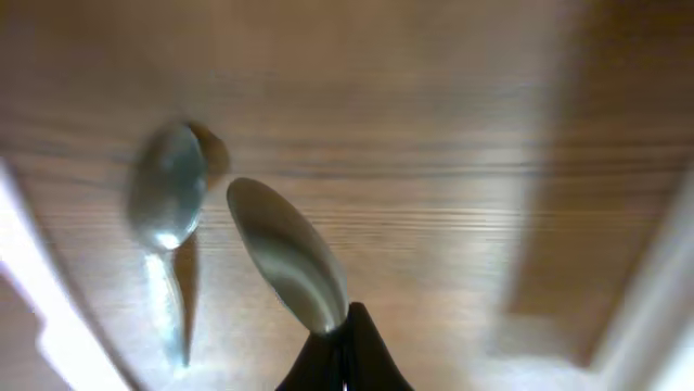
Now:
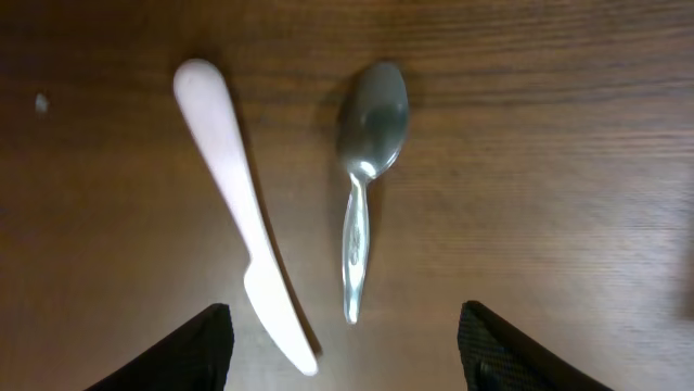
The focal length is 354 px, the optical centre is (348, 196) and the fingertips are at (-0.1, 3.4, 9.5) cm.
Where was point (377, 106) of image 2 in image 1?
[173, 173]
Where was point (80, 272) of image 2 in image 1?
out of view
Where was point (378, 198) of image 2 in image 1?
[192, 259]
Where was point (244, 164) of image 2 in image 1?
[28, 224]
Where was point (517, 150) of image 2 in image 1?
[330, 218]
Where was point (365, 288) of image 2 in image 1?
[189, 343]
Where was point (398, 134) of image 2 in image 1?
[196, 200]
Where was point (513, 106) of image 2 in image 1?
[322, 178]
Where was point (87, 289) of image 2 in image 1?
out of view
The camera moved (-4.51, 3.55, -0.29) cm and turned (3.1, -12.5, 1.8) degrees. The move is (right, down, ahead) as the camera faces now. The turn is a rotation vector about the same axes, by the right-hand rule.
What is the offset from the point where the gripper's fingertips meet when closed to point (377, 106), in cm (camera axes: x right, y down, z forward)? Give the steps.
In image 1: (173, 173)
Lens distortion: small
With the camera's turn undone = (173, 173) rotated by (-3.1, 12.5, -1.8) degrees = (261, 197)
Shift in x = 261 - 377 = -116 px
Pixels from centre = 261 - 348 = -87 px
Depth = (focal length * move right - pixels from centre * move ahead) / shift = (354 * (-4.51) - (-87) * (-0.29)) / (-116) = (-1596.54 - 25.23) / (-116) = -1621.77 / (-116) = 14.0 cm
Right of the camera = (x - centre x) * depth / focal length = (377 - 348) * 14.0 / 354 = 1.1 cm
Down from the camera = (y - centre y) * depth / focal length = (106 - 196) * 14.0 / 354 = -3.6 cm
From the fingertips = (right, down, depth) - fingertips = (1.1, -3.6, 14.0) - (-0.1, 3.4, 9.5) = (1.2, -7.0, 4.5) cm
Between the fingers? no
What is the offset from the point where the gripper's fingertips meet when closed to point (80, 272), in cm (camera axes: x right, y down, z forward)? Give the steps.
In image 1: out of view, so can't triangulate
Depth ≈ 21.1 cm
Right of the camera ≈ -16.2 cm
Down from the camera ≈ 4.6 cm
From the fingertips = (right, down, depth) - fingertips = (-16.2, 4.6, 21.1) - (-0.1, 3.4, 9.5) = (-16.1, 1.2, 11.6) cm
Between the fingers? no
